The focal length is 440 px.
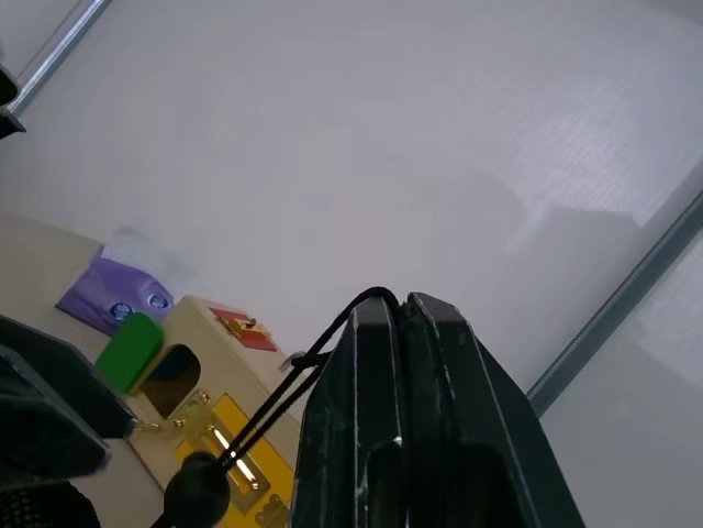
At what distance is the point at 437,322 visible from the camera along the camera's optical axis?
0.075 metres

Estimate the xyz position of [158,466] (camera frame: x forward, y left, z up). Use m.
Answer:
(0.356, 0.155, -0.168)

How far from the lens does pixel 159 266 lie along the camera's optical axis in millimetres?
539

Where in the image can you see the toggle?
[197,491]

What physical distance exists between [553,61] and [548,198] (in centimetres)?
21.0

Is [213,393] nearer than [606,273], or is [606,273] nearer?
[213,393]

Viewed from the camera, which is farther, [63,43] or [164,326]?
[63,43]

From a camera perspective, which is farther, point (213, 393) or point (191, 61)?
point (191, 61)

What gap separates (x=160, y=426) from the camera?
358mm

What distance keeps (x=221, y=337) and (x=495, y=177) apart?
1.527ft

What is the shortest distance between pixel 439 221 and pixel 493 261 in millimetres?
98

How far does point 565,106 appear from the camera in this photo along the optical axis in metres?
0.625

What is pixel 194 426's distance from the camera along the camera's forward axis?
1.149 ft

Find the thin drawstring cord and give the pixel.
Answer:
(313, 351)

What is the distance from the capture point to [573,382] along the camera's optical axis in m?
0.569

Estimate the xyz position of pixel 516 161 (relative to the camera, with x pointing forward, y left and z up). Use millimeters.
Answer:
(634, -251, 150)

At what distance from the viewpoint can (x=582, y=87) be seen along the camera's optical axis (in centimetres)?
62.1

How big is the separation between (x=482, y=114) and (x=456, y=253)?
216mm

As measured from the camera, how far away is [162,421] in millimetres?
359
